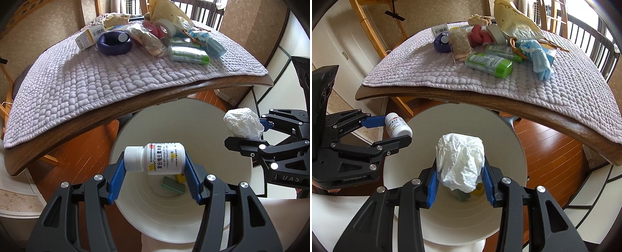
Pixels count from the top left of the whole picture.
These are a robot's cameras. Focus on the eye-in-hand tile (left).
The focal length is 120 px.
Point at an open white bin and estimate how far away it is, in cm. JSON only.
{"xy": [213, 120], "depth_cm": 23.1}
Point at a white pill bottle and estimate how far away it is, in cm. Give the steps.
Position in the image: (156, 158)
Edges: (123, 158), (185, 158)
Size in the image = 185 - 123 = 62 px
True size: about 5.2 cm
Distance from the camera = focal length * true size / size in the image = 120 * 5.2 / 62 = 10.1 cm
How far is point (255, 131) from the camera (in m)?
0.095
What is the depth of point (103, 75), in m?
0.141
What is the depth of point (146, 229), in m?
0.133
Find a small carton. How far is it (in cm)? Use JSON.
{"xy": [90, 36], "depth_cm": 14.5}
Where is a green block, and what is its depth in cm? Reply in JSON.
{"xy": [173, 185], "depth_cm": 37.7}
